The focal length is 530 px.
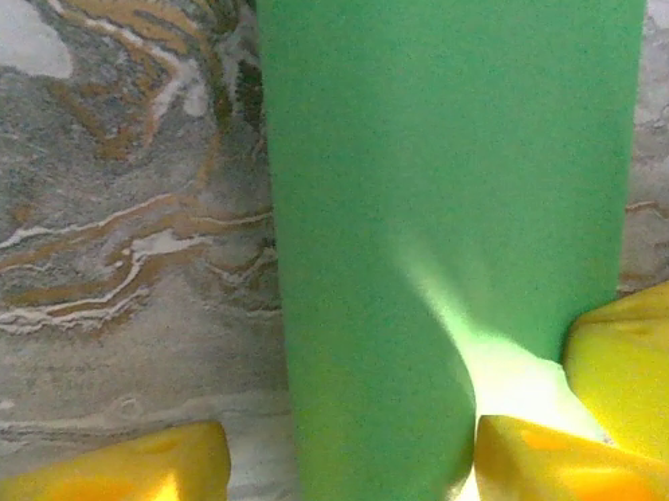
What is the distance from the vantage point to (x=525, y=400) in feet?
0.383

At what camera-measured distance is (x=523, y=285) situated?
4.12 inches

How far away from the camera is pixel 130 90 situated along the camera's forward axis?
0.073 meters

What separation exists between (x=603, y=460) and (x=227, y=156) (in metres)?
0.069

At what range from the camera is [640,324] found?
11.1cm

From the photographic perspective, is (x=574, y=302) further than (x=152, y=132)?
Yes

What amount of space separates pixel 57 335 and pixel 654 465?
85 millimetres

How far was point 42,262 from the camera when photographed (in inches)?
2.90

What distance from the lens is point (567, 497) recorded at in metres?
0.062

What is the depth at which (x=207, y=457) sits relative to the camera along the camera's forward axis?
0.084m

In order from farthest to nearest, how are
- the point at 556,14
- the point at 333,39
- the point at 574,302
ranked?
the point at 574,302 → the point at 556,14 → the point at 333,39

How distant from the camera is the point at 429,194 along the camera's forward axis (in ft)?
0.269

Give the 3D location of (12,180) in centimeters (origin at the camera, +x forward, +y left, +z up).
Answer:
(7.0, 4.3, 0.9)

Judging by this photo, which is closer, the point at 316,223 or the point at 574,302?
the point at 316,223

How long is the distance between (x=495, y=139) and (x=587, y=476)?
0.176 ft

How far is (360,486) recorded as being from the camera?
88 millimetres

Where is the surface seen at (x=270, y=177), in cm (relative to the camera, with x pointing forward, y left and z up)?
(8.1, 1.0, 1.1)

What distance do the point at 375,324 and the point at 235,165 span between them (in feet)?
0.107

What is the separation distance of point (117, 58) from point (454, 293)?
6.3 cm

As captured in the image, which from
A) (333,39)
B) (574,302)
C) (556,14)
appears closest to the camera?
(333,39)

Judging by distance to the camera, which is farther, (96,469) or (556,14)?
(556,14)

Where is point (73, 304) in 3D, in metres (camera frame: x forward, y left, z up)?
(0.077, 0.038, -0.008)

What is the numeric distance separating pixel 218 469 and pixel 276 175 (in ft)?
0.169
